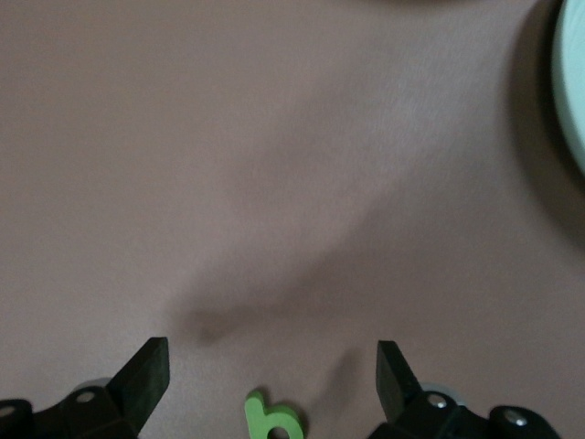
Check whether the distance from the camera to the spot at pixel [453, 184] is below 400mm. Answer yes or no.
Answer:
yes
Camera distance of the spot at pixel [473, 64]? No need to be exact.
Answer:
approximately 189mm
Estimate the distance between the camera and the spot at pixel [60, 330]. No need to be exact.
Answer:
approximately 179mm
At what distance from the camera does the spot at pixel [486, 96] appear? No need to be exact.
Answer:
approximately 188mm
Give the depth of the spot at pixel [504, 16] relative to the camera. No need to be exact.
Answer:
approximately 191mm
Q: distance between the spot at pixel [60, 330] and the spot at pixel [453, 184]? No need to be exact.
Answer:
approximately 216mm
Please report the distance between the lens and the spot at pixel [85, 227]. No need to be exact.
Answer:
approximately 183mm
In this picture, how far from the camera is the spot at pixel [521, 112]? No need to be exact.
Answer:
approximately 187mm
